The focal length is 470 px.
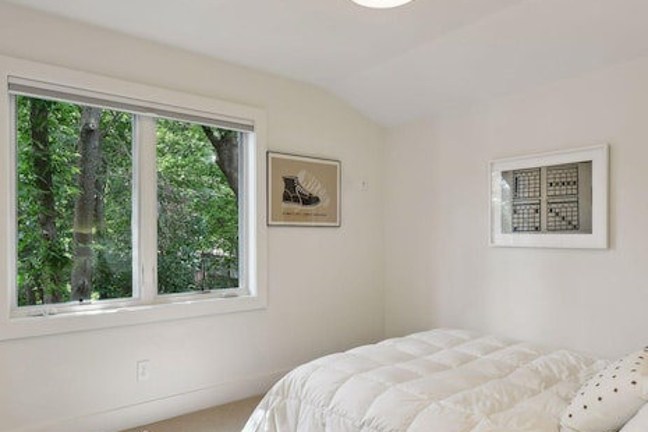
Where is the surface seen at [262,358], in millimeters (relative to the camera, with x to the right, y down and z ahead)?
(-462, 1082, 3511)

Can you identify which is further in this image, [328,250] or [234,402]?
[328,250]

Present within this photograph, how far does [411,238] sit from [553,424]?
2.42m

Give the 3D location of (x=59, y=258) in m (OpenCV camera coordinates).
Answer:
(-1.56, 0.26, 2.81)

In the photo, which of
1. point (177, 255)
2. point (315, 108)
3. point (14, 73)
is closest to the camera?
point (14, 73)

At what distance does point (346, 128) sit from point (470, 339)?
205cm

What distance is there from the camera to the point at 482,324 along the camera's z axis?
11.6ft

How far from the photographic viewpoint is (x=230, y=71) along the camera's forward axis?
3.46m

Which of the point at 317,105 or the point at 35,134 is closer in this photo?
the point at 35,134

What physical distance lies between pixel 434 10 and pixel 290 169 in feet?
5.17

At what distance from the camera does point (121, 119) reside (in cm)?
309

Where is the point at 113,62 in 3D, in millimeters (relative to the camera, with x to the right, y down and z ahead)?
(-1274, -927, 2956)

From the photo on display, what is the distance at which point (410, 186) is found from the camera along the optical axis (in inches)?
162

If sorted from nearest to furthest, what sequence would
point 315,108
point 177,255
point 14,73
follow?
point 14,73
point 177,255
point 315,108

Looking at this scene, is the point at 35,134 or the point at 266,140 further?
the point at 266,140

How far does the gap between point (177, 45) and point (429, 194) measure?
2209 mm

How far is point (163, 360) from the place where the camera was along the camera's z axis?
3.04 meters

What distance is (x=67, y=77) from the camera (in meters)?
2.75

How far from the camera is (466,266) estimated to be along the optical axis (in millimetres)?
3681

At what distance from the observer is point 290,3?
104 inches

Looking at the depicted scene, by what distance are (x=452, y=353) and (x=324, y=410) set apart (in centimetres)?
93

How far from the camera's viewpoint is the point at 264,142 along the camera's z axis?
3.59 meters

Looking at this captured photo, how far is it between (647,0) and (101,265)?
336 cm
